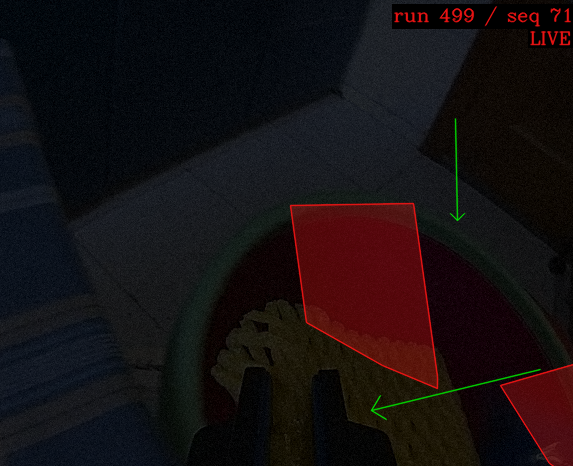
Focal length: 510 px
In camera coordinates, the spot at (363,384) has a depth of 5 inches.
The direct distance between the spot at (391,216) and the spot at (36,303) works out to 8 inches.
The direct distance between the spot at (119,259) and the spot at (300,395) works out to 32 inches.
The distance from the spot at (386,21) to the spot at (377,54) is 4 inches.
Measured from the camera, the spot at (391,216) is 12 inches away.
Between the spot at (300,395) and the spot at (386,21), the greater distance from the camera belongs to the spot at (386,21).
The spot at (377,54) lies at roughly 52 inches from the camera.
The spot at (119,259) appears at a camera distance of 35 inches.
